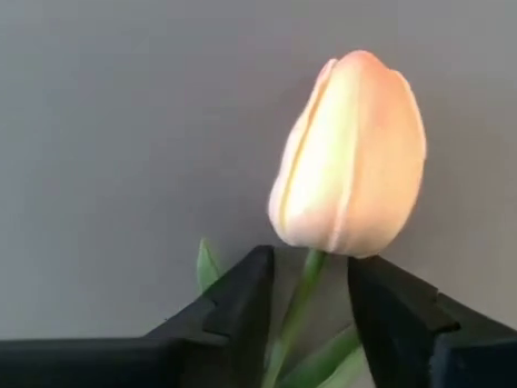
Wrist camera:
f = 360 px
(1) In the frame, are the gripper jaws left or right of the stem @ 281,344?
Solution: Right.
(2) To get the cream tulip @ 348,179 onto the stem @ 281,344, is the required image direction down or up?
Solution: Down.
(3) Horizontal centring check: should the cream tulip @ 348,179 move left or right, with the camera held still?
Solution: Left.
